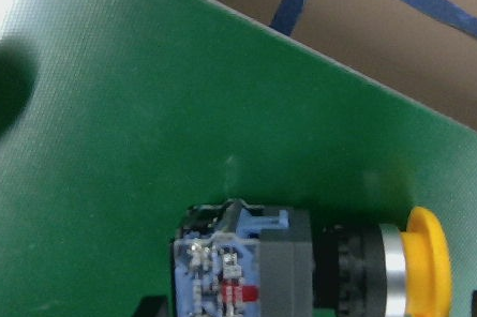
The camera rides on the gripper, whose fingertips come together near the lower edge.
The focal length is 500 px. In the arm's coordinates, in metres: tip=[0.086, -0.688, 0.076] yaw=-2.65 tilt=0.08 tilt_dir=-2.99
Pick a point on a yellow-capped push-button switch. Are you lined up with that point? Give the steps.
Yellow-capped push-button switch: at (298, 280)
Where the gripper would land: (316, 303)
Gap right in the picture ≈ -0.008 m
Gap up in the picture ≈ 0.020 m
Picture right, in the arm's axes = (cos(yaw), sin(yaw)) = (cos(-2.65), sin(-2.65)) = (-0.882, -0.472)
Picture up, in the arm's axes = (-sin(yaw), cos(yaw)) = (0.472, -0.882)
Move = gap right × picture right + gap up × picture up = -0.008 × (-0.882, -0.472) + 0.020 × (0.472, -0.882) = (0.016, -0.014) m
New position = tip + move = (0.086, -0.688) + (0.016, -0.014) = (0.102, -0.702) m
Length of the move = √(0.016² + (-0.014)²) = 0.021 m
Lined up (within 0.02 m)? 0.021 ≥ 0.02, so no
